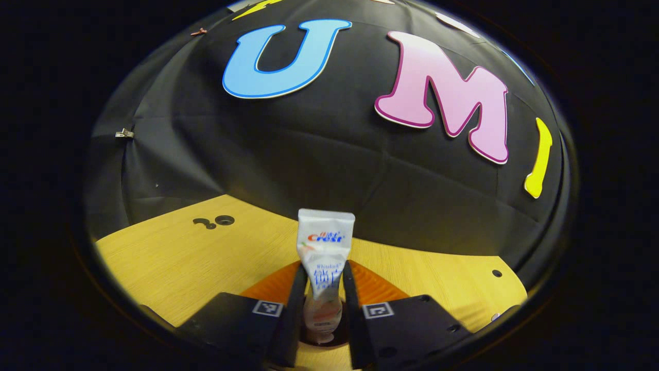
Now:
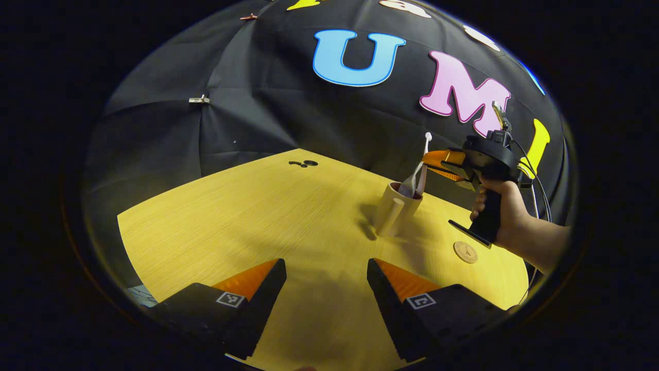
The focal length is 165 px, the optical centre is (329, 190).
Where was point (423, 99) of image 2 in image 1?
[381, 101]
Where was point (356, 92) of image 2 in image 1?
[277, 109]
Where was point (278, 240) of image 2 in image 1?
out of view
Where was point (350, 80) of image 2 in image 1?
[264, 90]
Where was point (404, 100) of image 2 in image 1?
[350, 109]
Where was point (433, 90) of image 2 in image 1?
[397, 85]
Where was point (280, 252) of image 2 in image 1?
out of view
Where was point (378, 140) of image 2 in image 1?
[313, 181]
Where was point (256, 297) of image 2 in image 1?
on the gripper
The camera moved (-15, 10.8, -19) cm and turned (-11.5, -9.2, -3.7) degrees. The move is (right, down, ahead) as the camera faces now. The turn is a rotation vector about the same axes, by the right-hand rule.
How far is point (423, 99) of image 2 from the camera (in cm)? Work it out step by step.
Match in image 1: (381, 101)
Lens distortion: too large to triangulate
Depth by eye ≈ 38.2 cm
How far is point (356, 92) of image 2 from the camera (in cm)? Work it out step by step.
Match in image 1: (277, 109)
Lens distortion: too large to triangulate
Depth by eye ≈ 46.2 cm
